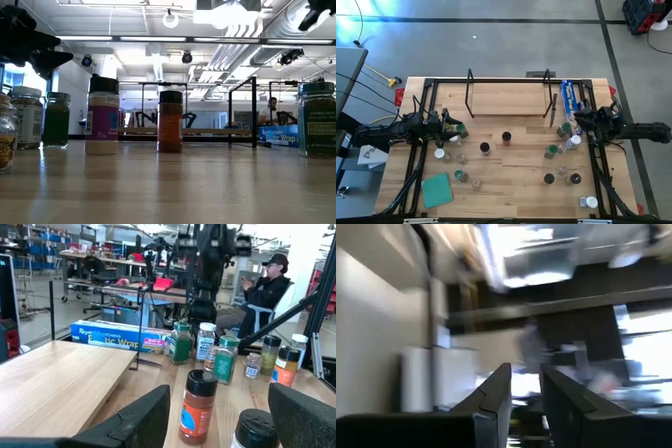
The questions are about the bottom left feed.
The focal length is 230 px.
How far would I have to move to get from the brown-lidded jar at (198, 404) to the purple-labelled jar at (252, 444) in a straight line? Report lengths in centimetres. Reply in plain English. The straight-line distance between the brown-lidded jar at (198, 404) and the purple-labelled jar at (252, 444) is 12 centimetres.
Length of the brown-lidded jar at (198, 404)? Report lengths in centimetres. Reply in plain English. The true length of the brown-lidded jar at (198, 404), not its pixel size, is 10 centimetres.
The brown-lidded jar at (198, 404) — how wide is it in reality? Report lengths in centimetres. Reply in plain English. Edge to edge, the brown-lidded jar at (198, 404) spans 4 centimetres.
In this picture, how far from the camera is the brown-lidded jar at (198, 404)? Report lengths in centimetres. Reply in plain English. The distance from the camera to the brown-lidded jar at (198, 404) is 32 centimetres.
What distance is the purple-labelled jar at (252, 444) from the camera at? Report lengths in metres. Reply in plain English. Looking through the camera, the purple-labelled jar at (252, 444) is about 0.21 metres away.
